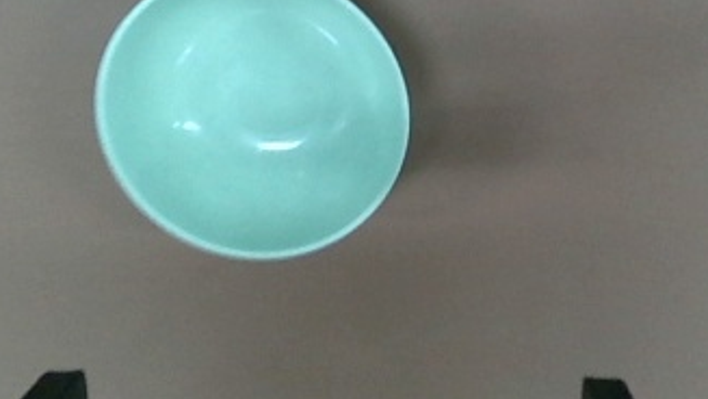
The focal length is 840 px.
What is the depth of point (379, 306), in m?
0.449
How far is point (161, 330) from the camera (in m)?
0.454
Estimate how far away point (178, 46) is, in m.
0.382
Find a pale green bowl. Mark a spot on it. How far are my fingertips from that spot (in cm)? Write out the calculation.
Where the fingertips would meet: at (342, 395), depth ~ 16.4 cm
Pale green bowl: at (250, 96), depth ~ 40.2 cm
Forward = object depth - fingertip depth = 40.2 - 16.4 = 23.8 cm
Right of the fingertips ~ -6.0 cm
Down from the fingertips ~ -5.7 cm
Straight-line distance = sqrt(forward**2 + right**2 + down**2) = sqrt(23.8**2 + (-6.0)**2 + (-5.7)**2) = 25.2 cm
